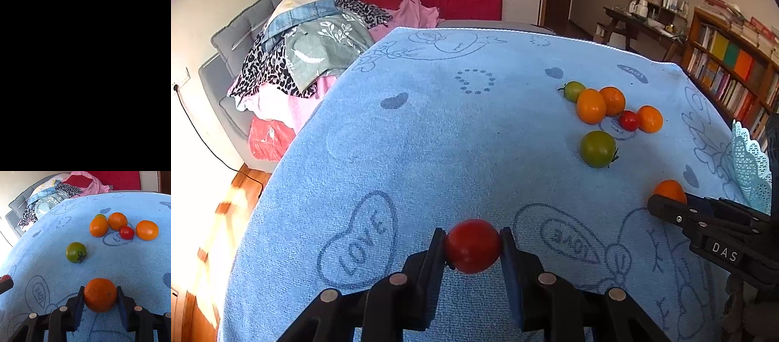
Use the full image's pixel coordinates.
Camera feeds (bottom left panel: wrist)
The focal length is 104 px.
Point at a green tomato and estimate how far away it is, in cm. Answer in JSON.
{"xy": [76, 252], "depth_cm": 15.5}
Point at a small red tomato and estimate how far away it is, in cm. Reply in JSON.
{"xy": [126, 232], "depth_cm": 17.1}
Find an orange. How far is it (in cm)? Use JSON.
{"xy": [100, 295], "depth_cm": 9.7}
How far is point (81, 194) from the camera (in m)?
1.07
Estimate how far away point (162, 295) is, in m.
0.11
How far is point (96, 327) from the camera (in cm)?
10.6
